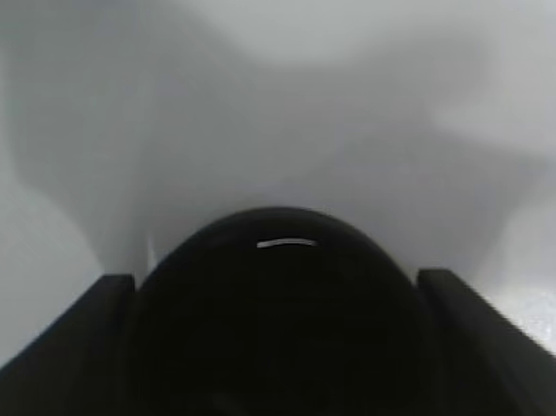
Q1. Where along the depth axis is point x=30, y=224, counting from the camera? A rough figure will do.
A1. approx. 13 centimetres

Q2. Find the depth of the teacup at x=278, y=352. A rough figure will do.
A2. approx. 12 centimetres

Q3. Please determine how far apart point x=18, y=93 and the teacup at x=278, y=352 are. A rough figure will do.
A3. approx. 7 centimetres

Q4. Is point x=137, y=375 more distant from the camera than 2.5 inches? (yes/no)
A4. yes

